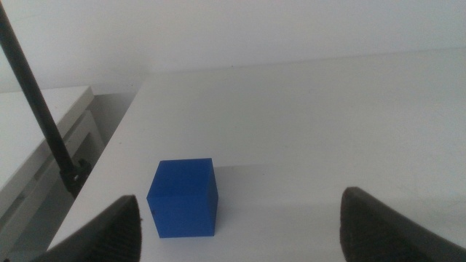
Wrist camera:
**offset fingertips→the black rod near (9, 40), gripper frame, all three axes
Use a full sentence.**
Your fingertips get to the black rod near (9, 40) if you move the hand 24.8 cm to the left, 3.6 cm up and 27.1 cm forward.

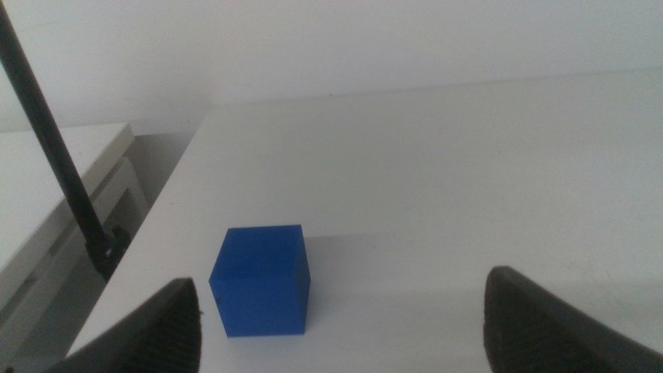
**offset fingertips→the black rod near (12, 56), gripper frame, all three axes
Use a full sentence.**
Your fingertips get to the black rod near (12, 56) if you move the hand 24.8 cm to the left, 3.7 cm up and 27.2 cm forward.

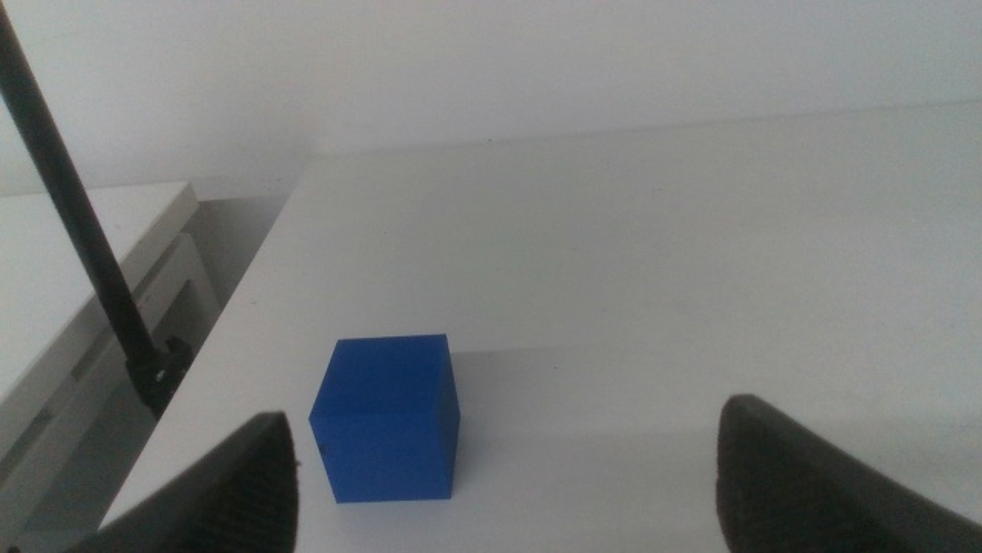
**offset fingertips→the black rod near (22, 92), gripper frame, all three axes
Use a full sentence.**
Your fingertips get to the black rod near (22, 92) if you move the hand 24.8 cm to the left, 3.2 cm up and 27.3 cm forward.

